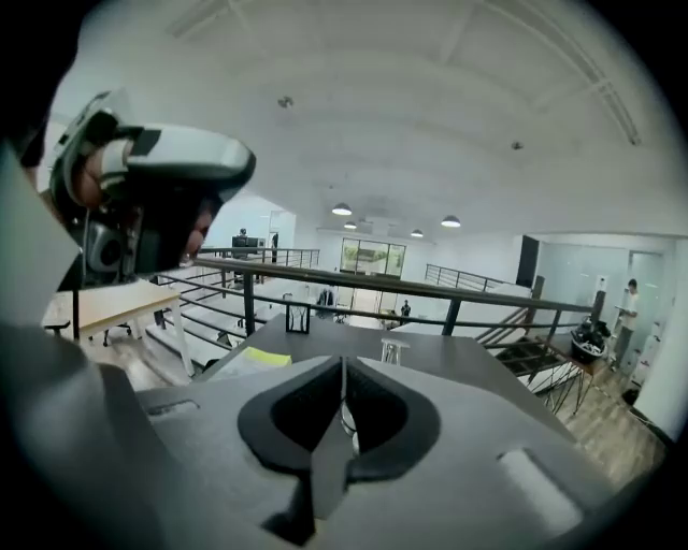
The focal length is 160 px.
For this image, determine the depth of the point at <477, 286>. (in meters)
4.09 metres

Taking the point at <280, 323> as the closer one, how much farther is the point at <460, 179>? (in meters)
2.62 metres

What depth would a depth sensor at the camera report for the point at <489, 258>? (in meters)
3.69 metres

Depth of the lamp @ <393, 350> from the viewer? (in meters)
0.30 metres

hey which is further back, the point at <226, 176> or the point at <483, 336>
the point at <483, 336>

